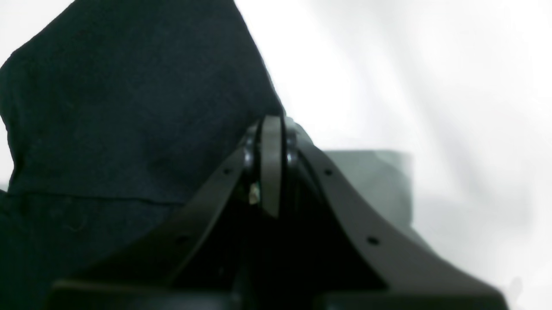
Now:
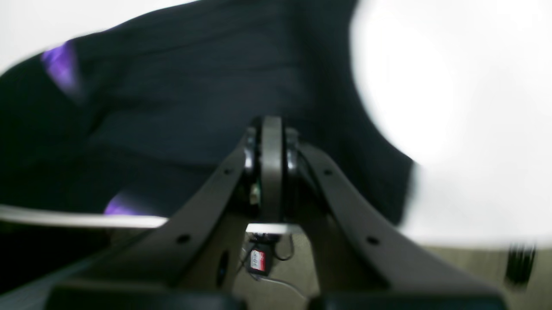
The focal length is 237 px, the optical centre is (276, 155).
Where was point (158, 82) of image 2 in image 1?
out of view
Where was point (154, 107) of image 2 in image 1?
out of view
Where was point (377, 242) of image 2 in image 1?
on the gripper
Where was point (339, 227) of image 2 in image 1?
on the gripper
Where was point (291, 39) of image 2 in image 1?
out of view
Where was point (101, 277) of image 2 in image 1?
on the gripper
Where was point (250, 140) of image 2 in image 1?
on the gripper
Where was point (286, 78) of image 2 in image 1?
out of view
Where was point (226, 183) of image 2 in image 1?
on the gripper
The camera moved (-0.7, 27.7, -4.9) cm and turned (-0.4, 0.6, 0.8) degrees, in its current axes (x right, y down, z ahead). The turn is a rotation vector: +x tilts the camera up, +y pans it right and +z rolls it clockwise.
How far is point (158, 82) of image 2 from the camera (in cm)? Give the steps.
Match in image 1: out of view, so can't triangulate
Depth by eye ≈ 20.1 cm
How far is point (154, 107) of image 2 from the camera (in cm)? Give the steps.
Match in image 1: out of view, so can't triangulate
Depth by eye ≈ 20.4 cm
